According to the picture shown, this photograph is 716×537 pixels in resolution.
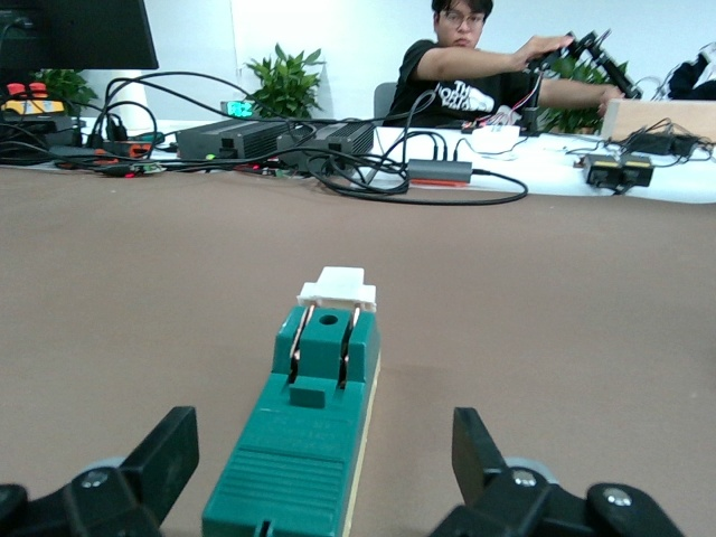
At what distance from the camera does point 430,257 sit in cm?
38.8

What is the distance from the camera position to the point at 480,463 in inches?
4.56

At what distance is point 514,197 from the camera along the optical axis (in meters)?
0.553

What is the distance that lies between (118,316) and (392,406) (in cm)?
20.1

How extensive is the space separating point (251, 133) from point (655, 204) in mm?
602

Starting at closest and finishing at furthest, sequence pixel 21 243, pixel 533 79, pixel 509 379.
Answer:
1. pixel 509 379
2. pixel 21 243
3. pixel 533 79

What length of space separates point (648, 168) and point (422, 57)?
102.1 centimetres

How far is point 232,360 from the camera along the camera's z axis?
25.3 centimetres

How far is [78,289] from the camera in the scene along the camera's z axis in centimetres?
32.8

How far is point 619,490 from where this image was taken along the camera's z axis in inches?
3.83

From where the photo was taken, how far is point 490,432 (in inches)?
8.09

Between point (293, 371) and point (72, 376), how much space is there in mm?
137

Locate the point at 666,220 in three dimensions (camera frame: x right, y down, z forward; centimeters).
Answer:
(34.6, -6.0, 48.7)

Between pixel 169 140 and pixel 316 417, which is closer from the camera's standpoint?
pixel 316 417

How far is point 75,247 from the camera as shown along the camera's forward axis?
0.400 meters

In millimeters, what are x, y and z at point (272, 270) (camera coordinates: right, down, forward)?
(-74, -3, 363)

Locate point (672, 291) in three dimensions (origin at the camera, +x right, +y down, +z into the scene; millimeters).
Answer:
(245, 14, 337)

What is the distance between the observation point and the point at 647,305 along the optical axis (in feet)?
1.033

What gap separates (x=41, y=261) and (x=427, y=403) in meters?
0.354

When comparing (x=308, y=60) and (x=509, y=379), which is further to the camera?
(x=308, y=60)

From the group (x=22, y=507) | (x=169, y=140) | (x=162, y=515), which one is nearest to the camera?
(x=22, y=507)

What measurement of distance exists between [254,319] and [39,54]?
0.812 metres

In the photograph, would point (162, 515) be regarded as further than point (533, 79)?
No
